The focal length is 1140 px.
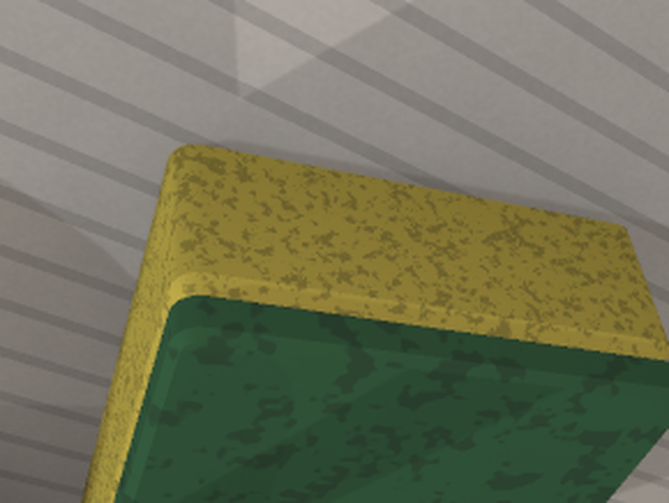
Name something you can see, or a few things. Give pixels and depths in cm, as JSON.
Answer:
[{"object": "sponge", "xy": [344, 444], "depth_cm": 11.9}]

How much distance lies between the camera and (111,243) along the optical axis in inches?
5.33

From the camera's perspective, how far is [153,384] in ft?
0.369

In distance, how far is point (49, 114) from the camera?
0.401ft

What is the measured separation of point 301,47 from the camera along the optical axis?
119mm

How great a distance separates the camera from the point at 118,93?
0.121 metres

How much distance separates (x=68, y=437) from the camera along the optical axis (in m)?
0.160
